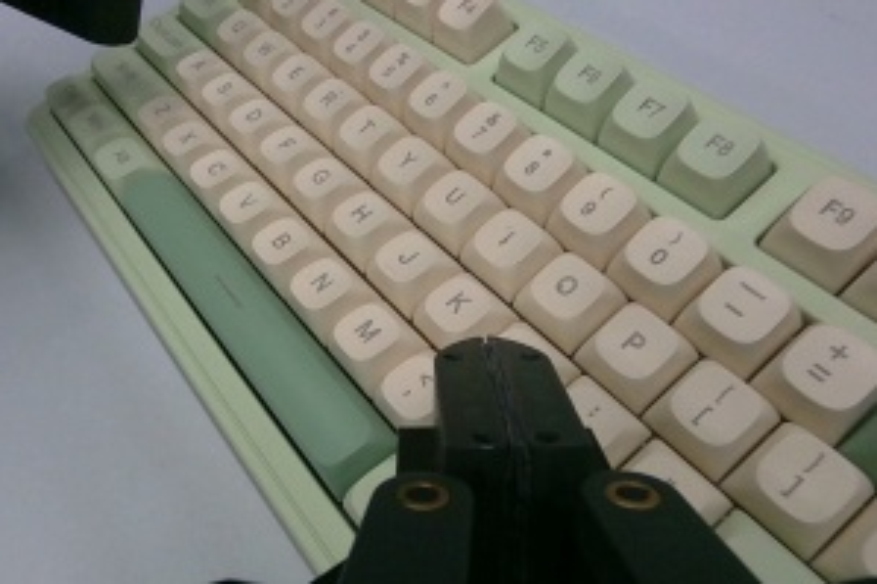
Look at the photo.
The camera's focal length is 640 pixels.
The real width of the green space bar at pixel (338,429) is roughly 0.7 inches.
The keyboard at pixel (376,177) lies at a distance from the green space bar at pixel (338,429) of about 2.8 inches.
